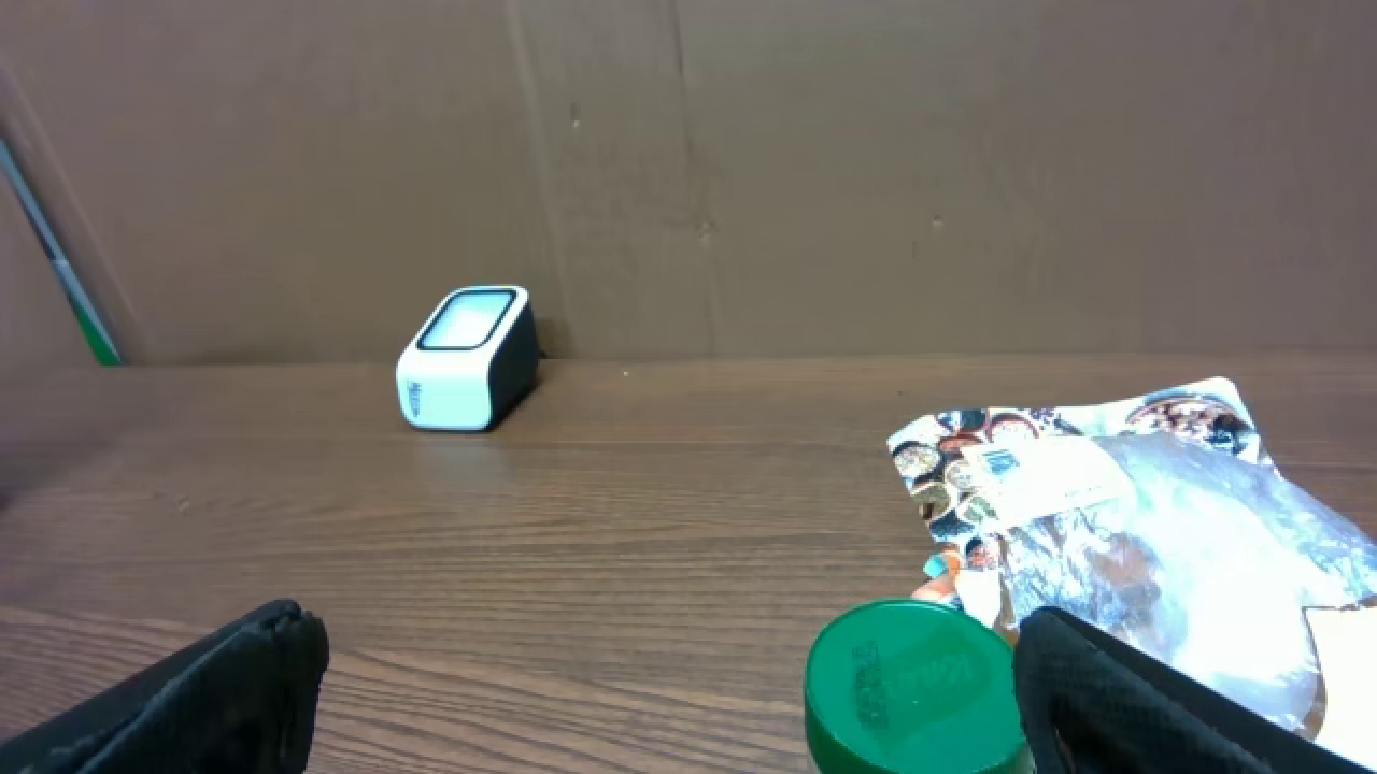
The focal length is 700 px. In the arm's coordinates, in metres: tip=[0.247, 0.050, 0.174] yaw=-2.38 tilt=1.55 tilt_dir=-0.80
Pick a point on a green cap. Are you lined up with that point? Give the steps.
Green cap: at (911, 710)
Going straight down, the gripper lands: below the picture
Gap right in the picture ≈ 0.051 m
Gap up in the picture ≈ 0.068 m
Picture right, in the arm's axes = (cos(yaw), sin(yaw)) = (cos(-2.38), sin(-2.38)) = (-0.724, -0.690)
Picture up, in the arm's axes = (-sin(yaw), cos(yaw)) = (0.690, -0.724)
Move = gap right × picture right + gap up × picture up = 0.051 × (-0.724, -0.690) + 0.068 × (0.690, -0.724) = (0.010, -0.084) m
Target = tip + move = (0.247, 0.050) + (0.010, -0.084) = (0.257, -0.034) m
Distance to move = √(0.010² + (-0.084)²) = 0.085 m
Lined up (within 0.02 m)? 0.085 ≥ 0.02, so no
